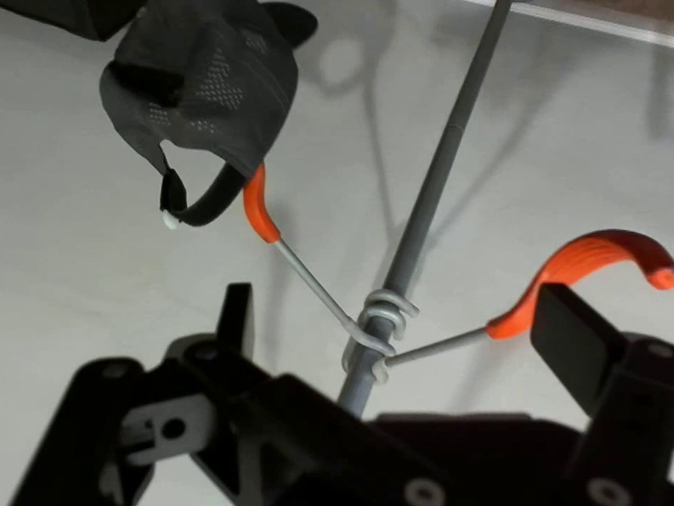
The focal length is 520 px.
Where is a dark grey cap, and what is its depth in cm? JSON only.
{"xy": [212, 93], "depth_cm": 31.9}
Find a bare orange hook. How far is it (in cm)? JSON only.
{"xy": [600, 249], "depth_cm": 28.6}
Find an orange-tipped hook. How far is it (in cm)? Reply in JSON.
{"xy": [256, 205], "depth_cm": 38.5}
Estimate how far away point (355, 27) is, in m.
1.16
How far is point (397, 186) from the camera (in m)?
0.88
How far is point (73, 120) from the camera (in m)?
0.96
